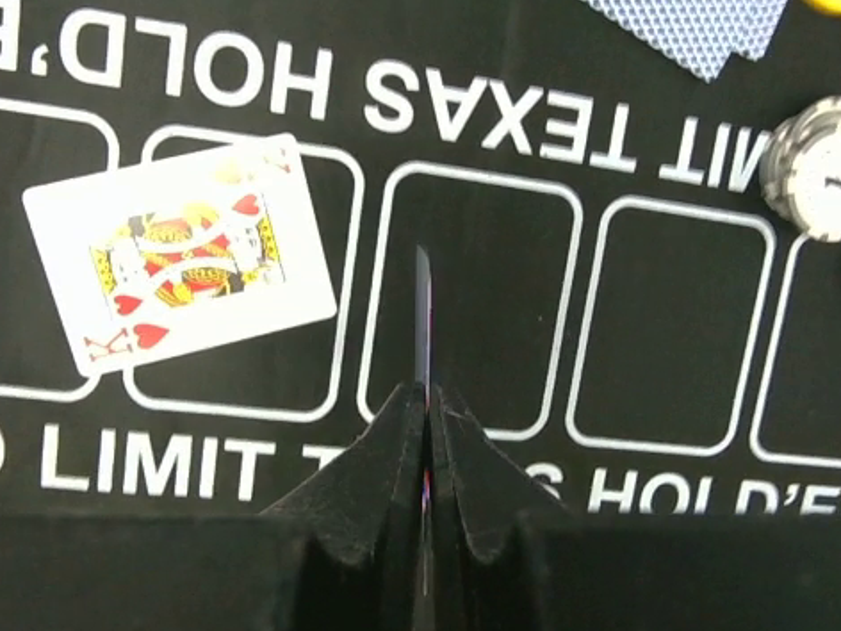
1. Can I get the width of the card seen at <180, 255>? (Unit: millimeters)
88
2. what depth is the card seen at <180, 255> at
(Unit: millimeters)
230
